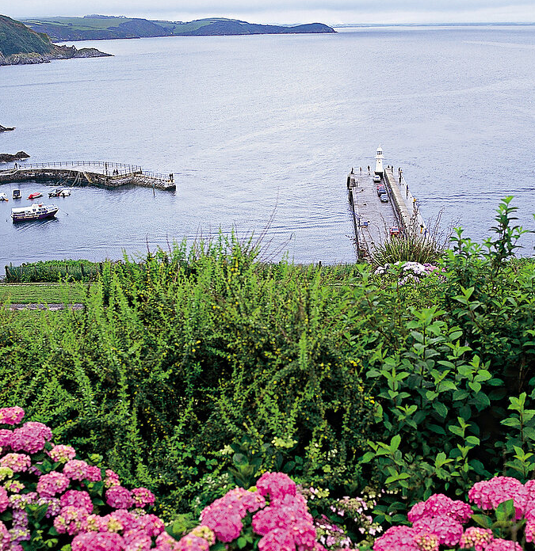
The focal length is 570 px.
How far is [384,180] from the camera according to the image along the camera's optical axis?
50761 mm

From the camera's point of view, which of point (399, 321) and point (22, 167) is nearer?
point (399, 321)

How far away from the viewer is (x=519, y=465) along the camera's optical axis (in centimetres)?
293

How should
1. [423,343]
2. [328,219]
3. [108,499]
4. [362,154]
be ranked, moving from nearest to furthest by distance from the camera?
[108,499], [423,343], [328,219], [362,154]

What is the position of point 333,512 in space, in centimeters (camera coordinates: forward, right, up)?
(297, 35, -128)

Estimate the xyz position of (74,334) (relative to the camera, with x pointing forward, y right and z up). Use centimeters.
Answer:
(430, -140, -44)

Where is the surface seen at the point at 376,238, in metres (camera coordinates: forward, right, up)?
(35.30, 6.78, 2.25)

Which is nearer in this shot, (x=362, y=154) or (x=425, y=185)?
(x=425, y=185)

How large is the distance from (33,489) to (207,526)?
1.12 meters

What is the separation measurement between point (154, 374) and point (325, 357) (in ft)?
3.61

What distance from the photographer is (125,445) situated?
339 centimetres

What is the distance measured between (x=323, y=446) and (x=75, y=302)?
3302mm

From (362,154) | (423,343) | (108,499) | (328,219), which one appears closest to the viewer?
(108,499)

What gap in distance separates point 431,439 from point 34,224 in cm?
5594

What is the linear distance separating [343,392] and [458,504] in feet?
3.40

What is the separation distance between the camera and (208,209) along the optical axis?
52110mm

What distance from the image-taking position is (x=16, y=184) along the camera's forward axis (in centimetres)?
6871

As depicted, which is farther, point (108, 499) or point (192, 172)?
point (192, 172)

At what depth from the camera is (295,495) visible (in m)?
2.54

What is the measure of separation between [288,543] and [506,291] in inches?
104

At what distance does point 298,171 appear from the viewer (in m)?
61.4

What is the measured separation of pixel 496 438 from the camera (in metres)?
3.63

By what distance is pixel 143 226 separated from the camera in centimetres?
5076
